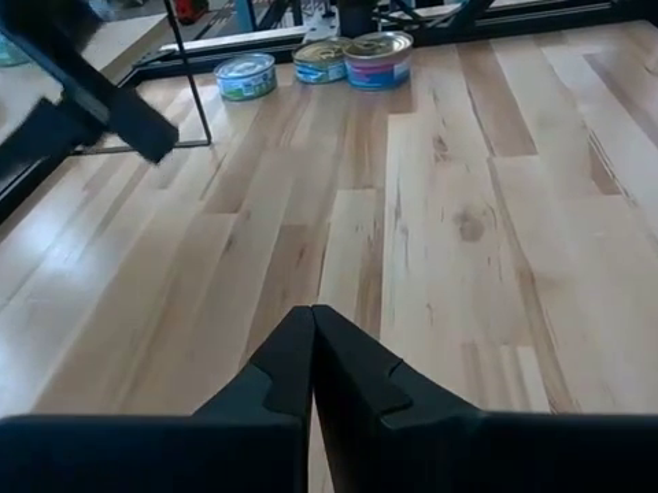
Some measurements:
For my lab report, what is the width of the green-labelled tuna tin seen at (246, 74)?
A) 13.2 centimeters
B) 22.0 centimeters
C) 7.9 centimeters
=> C) 7.9 centimeters
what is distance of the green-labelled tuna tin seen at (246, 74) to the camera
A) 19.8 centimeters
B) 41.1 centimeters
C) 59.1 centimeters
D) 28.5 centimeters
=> C) 59.1 centimeters
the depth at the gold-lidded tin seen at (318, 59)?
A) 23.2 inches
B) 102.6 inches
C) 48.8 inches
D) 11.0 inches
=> A) 23.2 inches
